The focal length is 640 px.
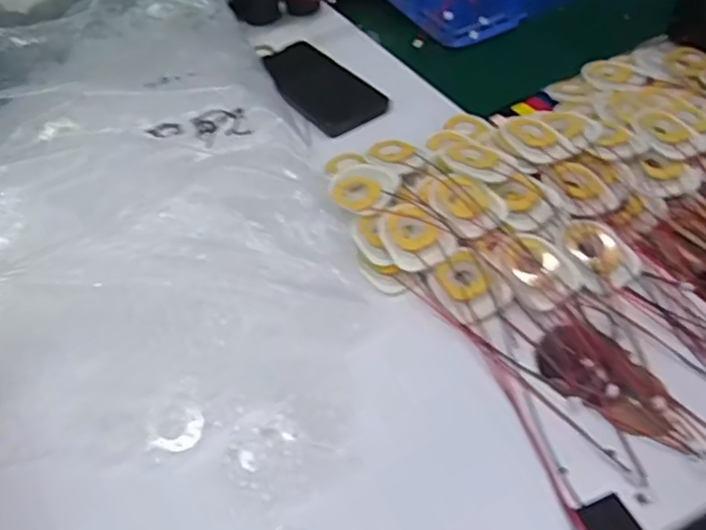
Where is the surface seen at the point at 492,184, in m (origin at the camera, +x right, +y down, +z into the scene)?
(0.108, -0.066, 0.523)

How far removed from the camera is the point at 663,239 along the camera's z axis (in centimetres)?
53.7

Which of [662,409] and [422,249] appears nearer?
[662,409]

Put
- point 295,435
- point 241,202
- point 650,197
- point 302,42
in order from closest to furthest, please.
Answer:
point 295,435 < point 241,202 < point 650,197 < point 302,42

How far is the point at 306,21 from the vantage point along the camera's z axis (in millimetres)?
785

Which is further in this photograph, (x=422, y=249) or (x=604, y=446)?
(x=422, y=249)

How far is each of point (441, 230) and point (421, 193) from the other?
0.131 ft

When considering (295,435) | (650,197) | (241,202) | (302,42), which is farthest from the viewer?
(302,42)

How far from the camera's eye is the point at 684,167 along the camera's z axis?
575 mm

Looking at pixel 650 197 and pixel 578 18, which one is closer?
pixel 650 197

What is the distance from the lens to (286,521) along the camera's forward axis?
38.3 centimetres

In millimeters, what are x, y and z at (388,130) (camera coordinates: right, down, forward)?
(32, -133, 623)

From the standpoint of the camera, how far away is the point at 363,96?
2.144 feet

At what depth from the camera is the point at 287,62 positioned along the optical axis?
2.300 ft

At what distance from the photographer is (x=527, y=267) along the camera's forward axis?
491 mm

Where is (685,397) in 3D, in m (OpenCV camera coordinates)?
(0.204, 0.080, 0.443)

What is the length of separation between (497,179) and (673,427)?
8.09 inches

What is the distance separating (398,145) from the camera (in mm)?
569

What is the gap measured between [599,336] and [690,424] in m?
0.071

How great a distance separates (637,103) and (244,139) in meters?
0.372

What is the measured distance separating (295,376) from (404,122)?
304mm

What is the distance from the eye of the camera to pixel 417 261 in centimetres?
49.0

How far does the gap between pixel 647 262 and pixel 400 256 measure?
0.181 m
